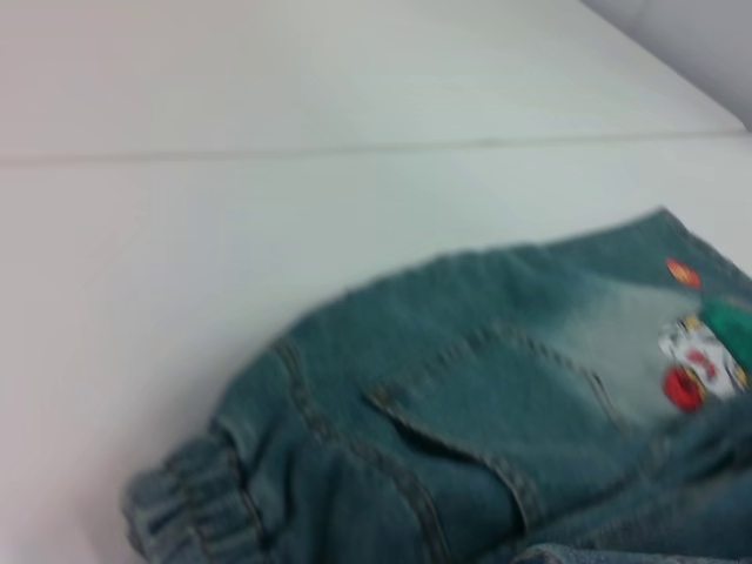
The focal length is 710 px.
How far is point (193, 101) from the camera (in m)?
0.48
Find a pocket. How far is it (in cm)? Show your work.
Position in the image: (499, 402)
Endpoints: (431, 356), (610, 487)
Apparent size = √((610 - 431)² + (487 - 356)²) = 222 px
Actual size ≈ 10.0 cm
Depth = focal length · actual size / apparent size = 710 · 10.0 / 222 = 32.0 cm
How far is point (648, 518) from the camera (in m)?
0.31
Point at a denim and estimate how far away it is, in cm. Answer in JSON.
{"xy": [471, 410], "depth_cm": 33.9}
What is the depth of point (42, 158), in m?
0.39
